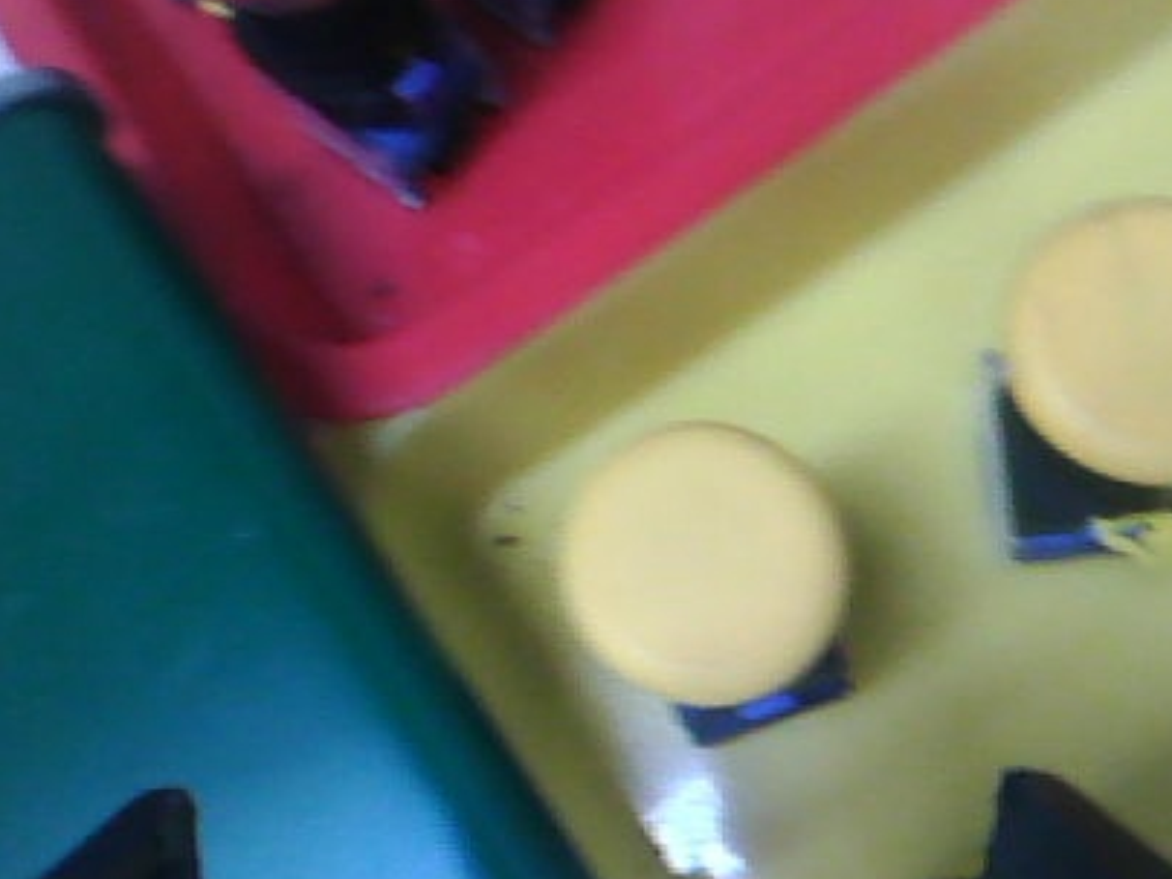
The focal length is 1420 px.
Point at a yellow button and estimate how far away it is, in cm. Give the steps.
Pixel: (703, 561)
Endpoints: (606, 465), (809, 668)
Span in pixels = sqrt((809 - 606)^2 + (668 - 465)^2) = 287 px
Actual span: about 3.8 cm
Depth = focal length * actual span / span in pixels = 1420 * 3.8 / 287 = 18.8 cm
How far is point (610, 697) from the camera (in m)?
0.262
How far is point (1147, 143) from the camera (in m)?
0.267
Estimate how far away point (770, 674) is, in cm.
18.5
